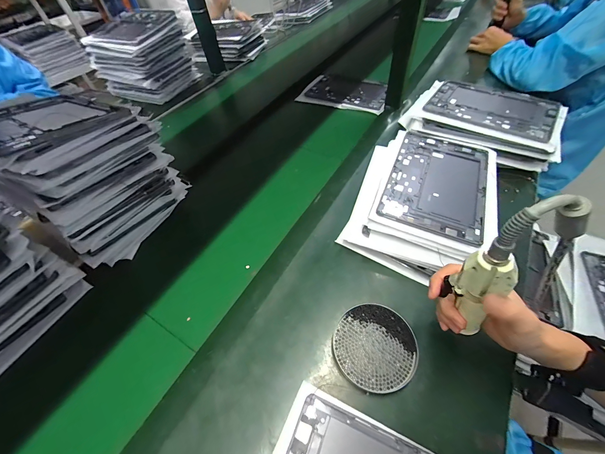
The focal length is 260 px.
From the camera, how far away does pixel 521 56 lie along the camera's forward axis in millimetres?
699

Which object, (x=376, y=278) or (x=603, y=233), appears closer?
(x=376, y=278)

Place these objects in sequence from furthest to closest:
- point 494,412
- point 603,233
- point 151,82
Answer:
point 603,233
point 151,82
point 494,412

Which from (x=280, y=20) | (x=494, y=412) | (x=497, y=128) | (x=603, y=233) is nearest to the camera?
(x=494, y=412)

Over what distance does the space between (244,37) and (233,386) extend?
116.0 cm

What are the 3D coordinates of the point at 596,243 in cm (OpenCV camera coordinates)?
(68.9, 3.8, 61.4)

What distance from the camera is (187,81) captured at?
931 mm

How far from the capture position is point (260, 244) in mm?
576

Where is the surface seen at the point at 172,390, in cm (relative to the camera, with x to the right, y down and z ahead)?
(-18.0, 22.4, 36.1)

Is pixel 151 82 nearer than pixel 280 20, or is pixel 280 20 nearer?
pixel 151 82

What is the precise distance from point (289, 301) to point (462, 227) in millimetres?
305

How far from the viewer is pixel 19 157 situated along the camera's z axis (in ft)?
1.05

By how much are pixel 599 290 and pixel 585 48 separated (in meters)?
0.56

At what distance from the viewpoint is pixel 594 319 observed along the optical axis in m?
0.52

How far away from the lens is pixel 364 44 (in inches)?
37.12

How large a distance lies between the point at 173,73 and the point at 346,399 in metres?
1.00

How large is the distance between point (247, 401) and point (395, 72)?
75.0cm

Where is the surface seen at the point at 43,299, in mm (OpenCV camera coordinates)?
(-405, 114, 411)

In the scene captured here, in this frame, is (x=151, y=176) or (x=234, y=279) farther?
(x=234, y=279)

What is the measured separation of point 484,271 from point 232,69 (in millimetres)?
1091

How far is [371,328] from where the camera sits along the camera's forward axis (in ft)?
1.27

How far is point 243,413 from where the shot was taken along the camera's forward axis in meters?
0.34

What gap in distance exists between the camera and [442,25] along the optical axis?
1075mm
